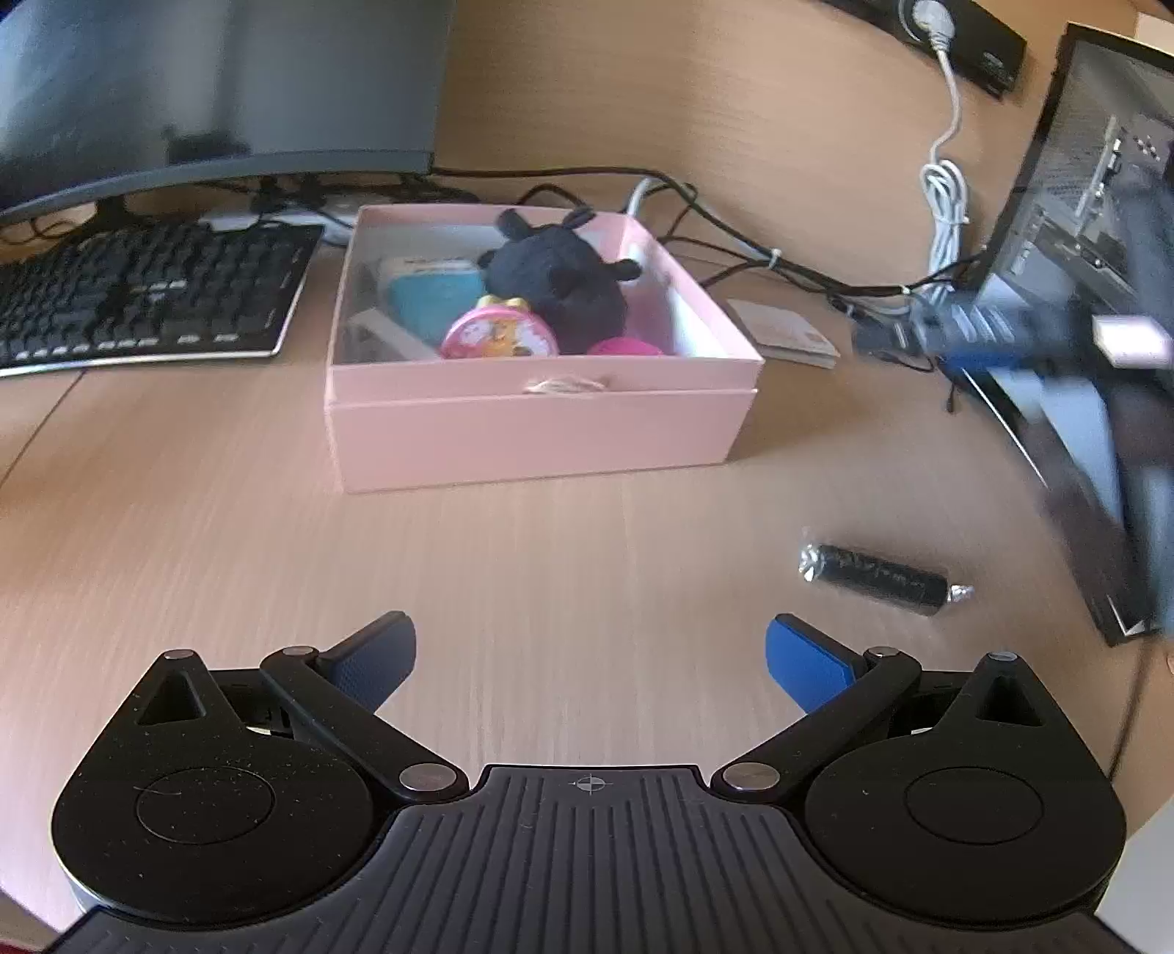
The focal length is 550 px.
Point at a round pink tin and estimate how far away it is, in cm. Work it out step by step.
Pixel: (500, 335)
Edges: (451, 328), (547, 325)
Apparent size = sqrt((547 - 451)**2 + (328 - 325)**2) = 96 px
Actual size ~ 4.4 cm
Distance from the camera = focal length * actual size / apparent size = 550 * 4.4 / 96 = 25.2 cm
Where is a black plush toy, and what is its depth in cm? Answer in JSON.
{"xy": [558, 287], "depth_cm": 27.1}
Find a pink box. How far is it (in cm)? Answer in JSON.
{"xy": [544, 426], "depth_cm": 23.9}
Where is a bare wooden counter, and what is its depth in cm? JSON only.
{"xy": [514, 573], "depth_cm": 22.7}
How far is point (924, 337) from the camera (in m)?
0.189
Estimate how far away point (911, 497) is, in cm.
31.6
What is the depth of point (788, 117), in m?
0.396
